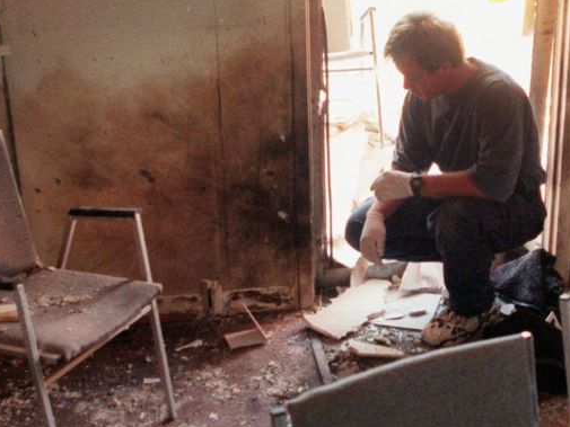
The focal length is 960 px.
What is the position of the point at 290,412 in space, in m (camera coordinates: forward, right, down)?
(1.38, 0.01, 0.29)

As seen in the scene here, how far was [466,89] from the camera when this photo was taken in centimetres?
331

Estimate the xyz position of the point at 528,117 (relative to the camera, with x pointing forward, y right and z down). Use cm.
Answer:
(328, 84, -33)

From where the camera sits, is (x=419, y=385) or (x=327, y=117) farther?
(x=327, y=117)

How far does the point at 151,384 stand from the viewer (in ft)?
11.0

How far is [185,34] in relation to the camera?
3518 mm

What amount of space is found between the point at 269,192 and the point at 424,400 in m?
2.30

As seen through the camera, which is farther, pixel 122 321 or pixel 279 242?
pixel 279 242

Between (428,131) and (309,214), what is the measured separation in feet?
1.96

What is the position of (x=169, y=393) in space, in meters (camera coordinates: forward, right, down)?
(3.10, -0.36, 0.58)

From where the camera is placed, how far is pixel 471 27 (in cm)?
426

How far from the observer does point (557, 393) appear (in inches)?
123

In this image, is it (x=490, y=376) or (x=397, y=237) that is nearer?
(x=490, y=376)

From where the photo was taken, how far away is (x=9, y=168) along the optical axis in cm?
306

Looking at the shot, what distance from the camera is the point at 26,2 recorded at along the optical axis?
11.3 ft

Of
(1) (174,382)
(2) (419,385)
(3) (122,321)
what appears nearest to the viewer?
(2) (419,385)

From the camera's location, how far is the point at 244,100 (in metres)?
3.61

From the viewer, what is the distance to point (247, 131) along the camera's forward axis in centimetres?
365

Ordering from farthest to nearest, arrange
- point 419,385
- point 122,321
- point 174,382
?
point 174,382
point 122,321
point 419,385

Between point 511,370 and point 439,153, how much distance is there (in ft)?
6.61

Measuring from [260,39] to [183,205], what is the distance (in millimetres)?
691

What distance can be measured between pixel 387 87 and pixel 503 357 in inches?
202

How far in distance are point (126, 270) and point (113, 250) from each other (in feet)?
0.32
